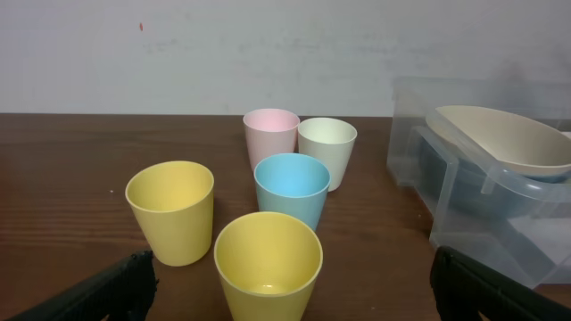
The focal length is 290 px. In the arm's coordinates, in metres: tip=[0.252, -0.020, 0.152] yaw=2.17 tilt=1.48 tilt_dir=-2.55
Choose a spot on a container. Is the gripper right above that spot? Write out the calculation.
Container: at (500, 212)
Spot straight below the gripper: below the image
Error right in the image ≈ 0.182 m
Error up in the image ≈ 0.117 m
Image right, in the arm's axes = (cos(yaw), sin(yaw)) = (cos(2.17), sin(2.17)) = (-0.564, 0.826)
Image up, in the arm's axes = (-sin(yaw), cos(yaw)) = (-0.826, -0.564)
Move = error right · image right + error up · image up = 0.182 · (-0.564, 0.826) + 0.117 · (-0.826, -0.564) = (-0.199, 0.084) m
Goal = tip + move = (0.252, -0.020) + (-0.199, 0.084) = (0.053, 0.064) m
Length of the move = √((-0.199)² + 0.084²) = 0.216 m
Lined up (within 0.02 m)? 0.216 ≥ 0.02, so no
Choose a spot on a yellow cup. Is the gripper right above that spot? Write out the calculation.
Yellow cup: at (169, 194)
Spot straight below the gripper: below the image
Error right in the image ≈ -0.112 m
Error up in the image ≈ 0.170 m
Image right, in the arm's axes = (cos(yaw), sin(yaw)) = (cos(2.17), sin(2.17)) = (-0.564, 0.826)
Image up, in the arm's axes = (-sin(yaw), cos(yaw)) = (-0.826, -0.564)
Move = error right · image right + error up · image up = -0.112 · (-0.564, 0.826) + 0.170 · (-0.826, -0.564) = (-0.077, -0.188) m
Goal = tip + move = (0.252, -0.020) + (-0.077, -0.188) = (0.175, -0.208) m
Length of the move = √((-0.077)² + (-0.188)²) = 0.203 m
Lined up (within 0.02 m)? 0.203 ≥ 0.02, so no
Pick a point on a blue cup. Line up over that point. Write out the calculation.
Blue cup: at (292, 176)
Spot straight below the gripper: below the image
Error right in the image ≈ 0.012 m
Error up in the image ≈ 0.202 m
Image right, in the arm's axes = (cos(yaw), sin(yaw)) = (cos(2.17), sin(2.17)) = (-0.564, 0.826)
Image up, in the arm's axes = (-sin(yaw), cos(yaw)) = (-0.826, -0.564)
Move = error right · image right + error up · image up = 0.012 · (-0.564, 0.826) + 0.202 · (-0.826, -0.564) = (-0.174, -0.104) m
Goal = tip + move = (0.252, -0.020) + (-0.174, -0.104) = (0.078, -0.124) m
Length of the move = √((-0.174)² + (-0.104)²) = 0.203 m
Lined up before moving (within 0.02 m)? 0.203 ≥ 0.02, so no
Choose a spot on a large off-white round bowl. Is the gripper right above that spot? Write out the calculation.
Large off-white round bowl: at (526, 144)
Spot straight below the gripper: below the image
Error right in the image ≈ 0.336 m
Error up in the image ≈ 0.288 m
Image right, in the arm's axes = (cos(yaw), sin(yaw)) = (cos(2.17), sin(2.17)) = (-0.564, 0.826)
Image up, in the arm's axes = (-sin(yaw), cos(yaw)) = (-0.826, -0.564)
Move = error right · image right + error up · image up = 0.336 · (-0.564, 0.826) + 0.288 · (-0.826, -0.564) = (-0.427, 0.115) m
Goal = tip + move = (0.252, -0.020) + (-0.427, 0.115) = (-0.175, 0.095) m
Length of the move = √((-0.427)² + 0.115²) = 0.442 m
Lined up (within 0.02 m)? 0.442 ≥ 0.02, so no
